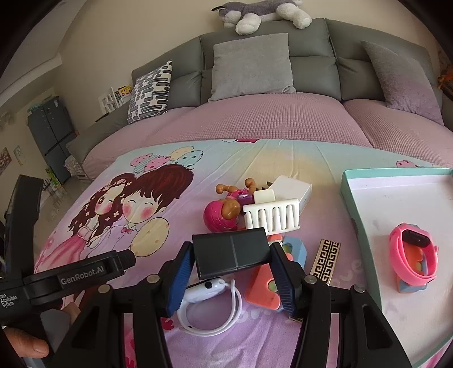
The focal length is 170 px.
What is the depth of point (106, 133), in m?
1.036
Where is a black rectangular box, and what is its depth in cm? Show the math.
Pixel: (231, 252)
Edge pixels: (194, 258), (268, 243)
Apparent span = √((268 − 194)² + (258 − 243)²) = 76 px
Actual span ≈ 4.9 cm
Depth = focal length × actual span ÷ apparent span = 170 × 4.9 ÷ 76 = 11.0 cm
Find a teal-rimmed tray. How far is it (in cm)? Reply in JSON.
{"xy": [350, 195], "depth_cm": 15.6}
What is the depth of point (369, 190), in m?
0.176
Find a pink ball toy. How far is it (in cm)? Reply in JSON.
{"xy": [219, 216], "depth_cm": 17.2}
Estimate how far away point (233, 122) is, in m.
0.450
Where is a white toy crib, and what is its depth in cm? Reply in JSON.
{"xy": [272, 216], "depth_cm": 14.9}
